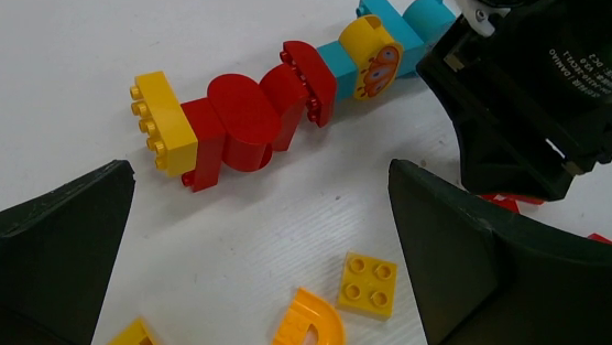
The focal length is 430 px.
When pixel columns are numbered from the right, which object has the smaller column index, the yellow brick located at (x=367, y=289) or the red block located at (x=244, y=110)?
the yellow brick
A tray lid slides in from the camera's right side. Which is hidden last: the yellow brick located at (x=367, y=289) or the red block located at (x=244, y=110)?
the red block
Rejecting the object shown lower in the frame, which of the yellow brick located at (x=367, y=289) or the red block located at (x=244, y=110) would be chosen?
the red block
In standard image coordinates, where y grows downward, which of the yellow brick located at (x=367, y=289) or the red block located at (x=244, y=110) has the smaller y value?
the red block
